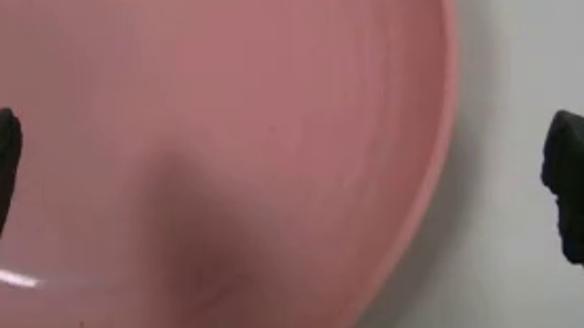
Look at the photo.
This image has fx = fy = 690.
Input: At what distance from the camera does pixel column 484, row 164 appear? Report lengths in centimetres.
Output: Approximately 15.6 cm
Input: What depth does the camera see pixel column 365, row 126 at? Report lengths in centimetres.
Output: Approximately 14.9 cm
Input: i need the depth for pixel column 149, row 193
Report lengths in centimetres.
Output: Approximately 15.8 cm
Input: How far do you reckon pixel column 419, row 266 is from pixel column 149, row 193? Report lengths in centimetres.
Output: Approximately 6.3 cm
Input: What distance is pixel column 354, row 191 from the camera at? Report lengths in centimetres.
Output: Approximately 14.6 cm
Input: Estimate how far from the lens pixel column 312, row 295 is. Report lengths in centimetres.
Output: Approximately 14.0 cm
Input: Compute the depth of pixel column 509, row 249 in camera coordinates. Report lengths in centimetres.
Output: Approximately 15.1 cm
